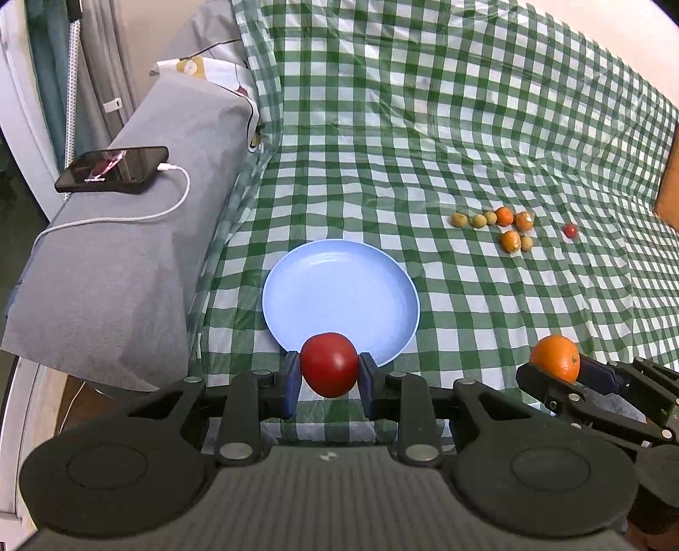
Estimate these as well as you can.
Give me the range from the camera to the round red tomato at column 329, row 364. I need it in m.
Roughly 0.133m.

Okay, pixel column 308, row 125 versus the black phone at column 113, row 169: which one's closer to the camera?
The black phone at column 113, row 169.

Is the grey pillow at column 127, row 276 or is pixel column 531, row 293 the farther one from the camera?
Pixel column 531, row 293.

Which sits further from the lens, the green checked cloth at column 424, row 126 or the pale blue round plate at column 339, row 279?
The green checked cloth.

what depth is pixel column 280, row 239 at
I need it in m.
Roughly 0.451m.

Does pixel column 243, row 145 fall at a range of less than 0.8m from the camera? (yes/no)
Yes.

